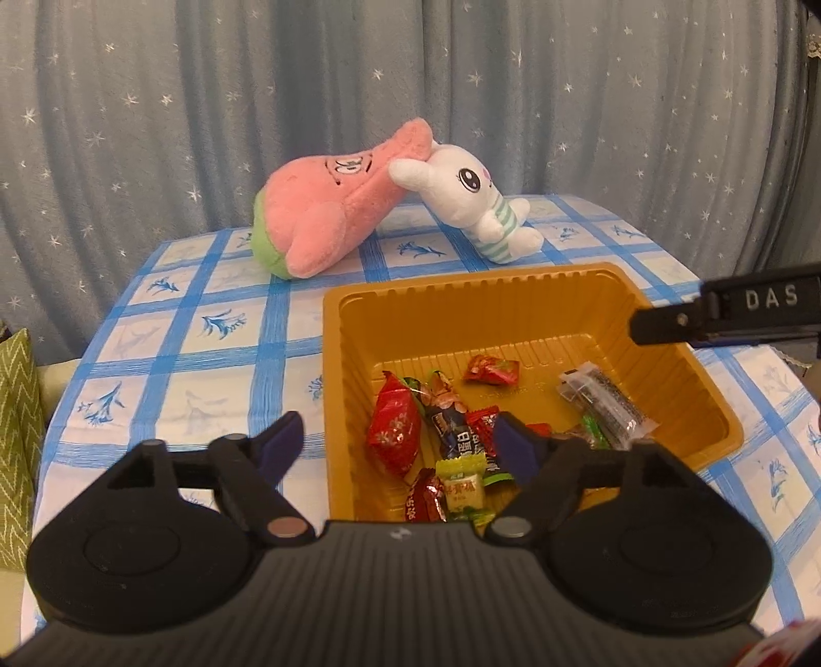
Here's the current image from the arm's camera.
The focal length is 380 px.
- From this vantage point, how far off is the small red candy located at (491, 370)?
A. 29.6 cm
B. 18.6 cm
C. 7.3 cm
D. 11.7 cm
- A
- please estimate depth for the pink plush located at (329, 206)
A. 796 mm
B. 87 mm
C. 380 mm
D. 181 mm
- C
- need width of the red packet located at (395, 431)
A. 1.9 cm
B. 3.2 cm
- B
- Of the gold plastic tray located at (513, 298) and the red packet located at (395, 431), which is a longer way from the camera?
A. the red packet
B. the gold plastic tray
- B
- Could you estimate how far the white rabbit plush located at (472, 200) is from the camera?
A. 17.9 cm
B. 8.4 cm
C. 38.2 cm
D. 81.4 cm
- C
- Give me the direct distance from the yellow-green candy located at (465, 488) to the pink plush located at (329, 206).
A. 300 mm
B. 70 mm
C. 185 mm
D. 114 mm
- A
